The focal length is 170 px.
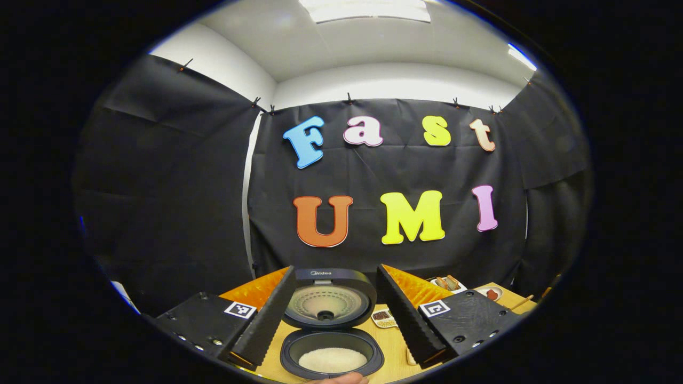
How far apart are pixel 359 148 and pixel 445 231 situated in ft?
2.187

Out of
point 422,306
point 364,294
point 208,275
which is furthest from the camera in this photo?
point 208,275

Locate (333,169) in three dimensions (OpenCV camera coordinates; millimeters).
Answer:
(-36, -146, 871)

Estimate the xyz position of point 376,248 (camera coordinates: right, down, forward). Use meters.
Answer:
(0.177, 0.296, 0.771)

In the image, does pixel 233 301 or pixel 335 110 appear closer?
pixel 233 301

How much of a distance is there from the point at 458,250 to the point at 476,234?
14.3 centimetres

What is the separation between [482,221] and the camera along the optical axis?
657 millimetres

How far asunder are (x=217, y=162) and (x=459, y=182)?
1257mm

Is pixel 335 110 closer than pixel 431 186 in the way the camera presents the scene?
No

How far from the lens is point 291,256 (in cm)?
80.5

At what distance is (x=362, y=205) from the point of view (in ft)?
2.692

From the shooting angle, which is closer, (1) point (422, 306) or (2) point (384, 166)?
(1) point (422, 306)

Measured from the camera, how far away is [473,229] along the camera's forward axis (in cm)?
67.6

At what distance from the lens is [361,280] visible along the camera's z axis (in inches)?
10.72

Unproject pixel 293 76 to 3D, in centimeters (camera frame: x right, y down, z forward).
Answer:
(-56.3, -160.0, 151.7)

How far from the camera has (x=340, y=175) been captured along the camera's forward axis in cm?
86.2

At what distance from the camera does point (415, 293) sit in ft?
0.283

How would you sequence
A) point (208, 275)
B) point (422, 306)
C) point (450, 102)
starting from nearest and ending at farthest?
point (422, 306), point (208, 275), point (450, 102)

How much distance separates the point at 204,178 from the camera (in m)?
0.619

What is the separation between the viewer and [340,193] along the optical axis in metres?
0.847

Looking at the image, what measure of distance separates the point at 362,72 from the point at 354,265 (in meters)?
1.906

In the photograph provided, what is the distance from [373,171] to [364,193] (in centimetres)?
14.0

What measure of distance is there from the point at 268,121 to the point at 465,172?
4.121 feet
